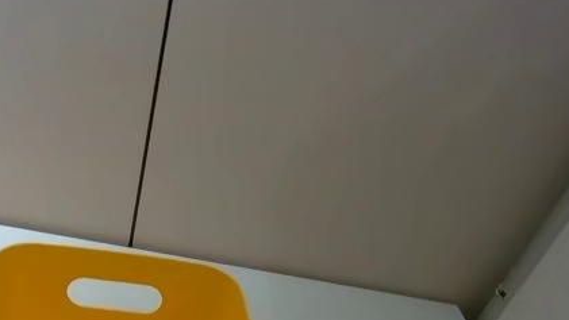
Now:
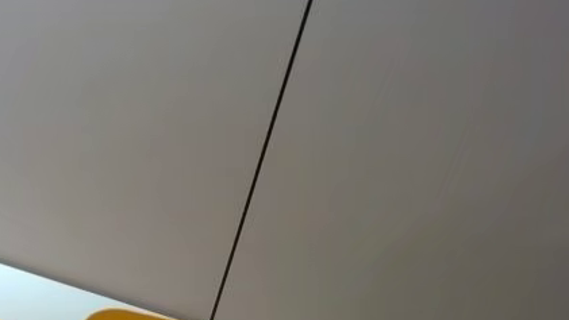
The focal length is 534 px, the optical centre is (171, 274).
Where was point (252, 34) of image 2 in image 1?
out of view
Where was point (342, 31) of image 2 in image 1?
out of view
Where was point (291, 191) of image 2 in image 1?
[195, 93]
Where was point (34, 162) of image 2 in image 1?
out of view
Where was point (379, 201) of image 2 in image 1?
[285, 96]
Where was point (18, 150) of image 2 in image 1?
out of view
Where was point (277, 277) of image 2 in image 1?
[191, 186]
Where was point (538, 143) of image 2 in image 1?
[437, 21]
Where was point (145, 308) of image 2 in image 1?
[60, 234]
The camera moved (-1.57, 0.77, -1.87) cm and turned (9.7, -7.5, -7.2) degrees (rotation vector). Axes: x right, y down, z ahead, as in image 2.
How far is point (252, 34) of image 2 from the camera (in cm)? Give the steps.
Same point in image 1: out of view, so can't triangulate
Estimated depth ~ 48.2 cm
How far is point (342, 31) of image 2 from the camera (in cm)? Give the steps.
Same point in image 1: out of view, so can't triangulate
Estimated depth ~ 46.2 cm
